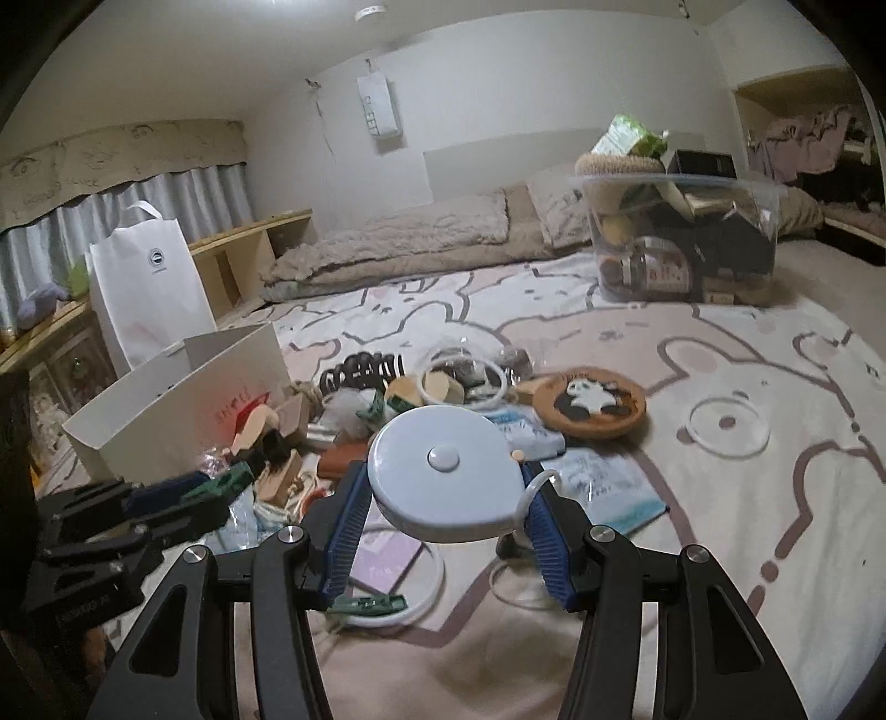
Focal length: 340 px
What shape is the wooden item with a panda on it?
The wooden item with the panda is round.
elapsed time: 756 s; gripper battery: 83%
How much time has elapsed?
The elapsed time is 756 s.
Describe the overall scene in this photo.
A gripper with black and blue jaws holds a pale round object above a bed covered with a cartoon-patterned sheet. Many small items are scattered on the bed beside an open white box, and a clear plastic bin full of belongings sits further back. Curtains, shelves and a pale wall surround the bed.
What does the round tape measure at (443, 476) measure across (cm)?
4.8 cm
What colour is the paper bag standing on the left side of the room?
The bag on the left is white.
